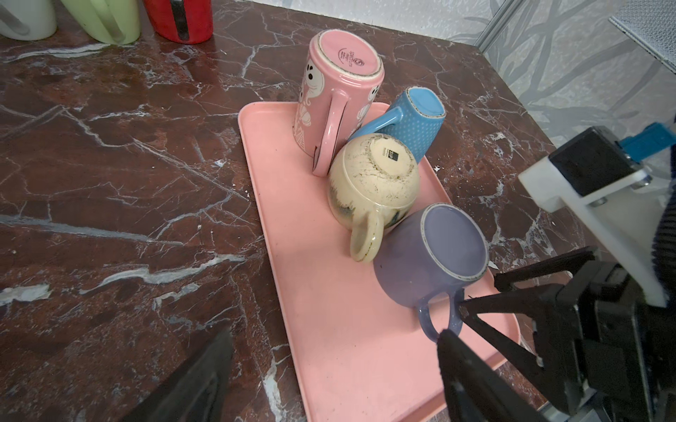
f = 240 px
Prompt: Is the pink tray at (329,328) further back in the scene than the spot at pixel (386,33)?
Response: No

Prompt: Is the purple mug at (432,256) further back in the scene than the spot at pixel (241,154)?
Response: No

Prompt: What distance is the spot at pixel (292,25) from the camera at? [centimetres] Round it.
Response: Roughly 46 centimetres

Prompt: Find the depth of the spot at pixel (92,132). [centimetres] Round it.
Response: Roughly 25 centimetres

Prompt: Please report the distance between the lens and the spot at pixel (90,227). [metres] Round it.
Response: Roughly 0.22 metres

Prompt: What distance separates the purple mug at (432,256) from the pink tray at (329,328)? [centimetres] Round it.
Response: Roughly 12 centimetres

